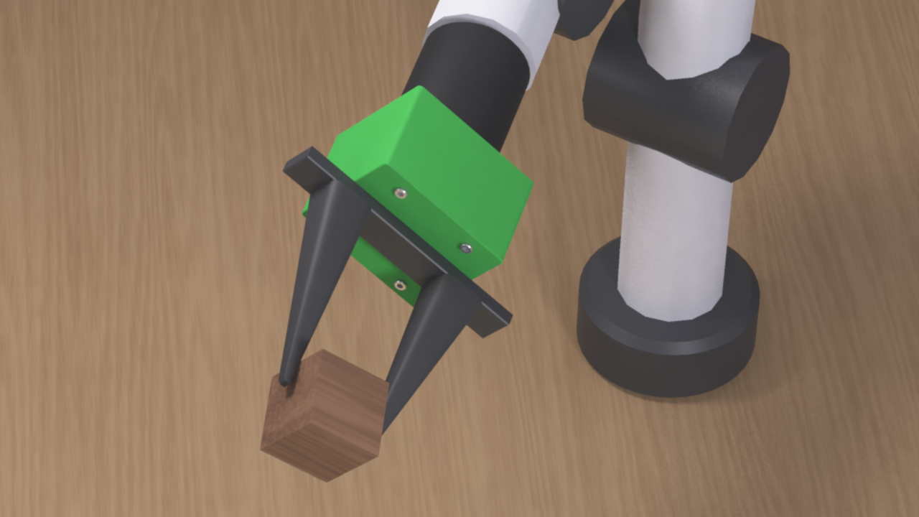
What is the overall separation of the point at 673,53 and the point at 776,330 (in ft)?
0.648

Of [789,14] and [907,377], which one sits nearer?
[907,377]

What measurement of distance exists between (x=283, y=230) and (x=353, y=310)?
62 mm

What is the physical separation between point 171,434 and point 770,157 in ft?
1.088

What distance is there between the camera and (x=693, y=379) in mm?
1577

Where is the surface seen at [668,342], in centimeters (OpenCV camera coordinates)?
(9.2, 3.7, 156.4)

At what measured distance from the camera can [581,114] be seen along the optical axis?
172.4 cm

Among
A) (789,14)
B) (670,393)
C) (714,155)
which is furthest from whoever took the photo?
(789,14)

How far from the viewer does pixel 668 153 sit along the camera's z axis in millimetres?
1498

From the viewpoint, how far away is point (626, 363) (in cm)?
157.5

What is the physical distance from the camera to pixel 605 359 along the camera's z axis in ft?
5.194

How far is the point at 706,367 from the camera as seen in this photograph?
1574 millimetres

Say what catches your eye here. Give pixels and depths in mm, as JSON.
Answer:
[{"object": "cube", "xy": [325, 416], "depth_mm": 1271}]

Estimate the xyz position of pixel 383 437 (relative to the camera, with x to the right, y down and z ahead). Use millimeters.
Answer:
(-33, 79, 1568)

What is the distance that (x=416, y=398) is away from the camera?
5.200 feet

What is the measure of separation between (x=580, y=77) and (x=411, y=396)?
455 mm

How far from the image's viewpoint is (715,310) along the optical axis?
1.579 m
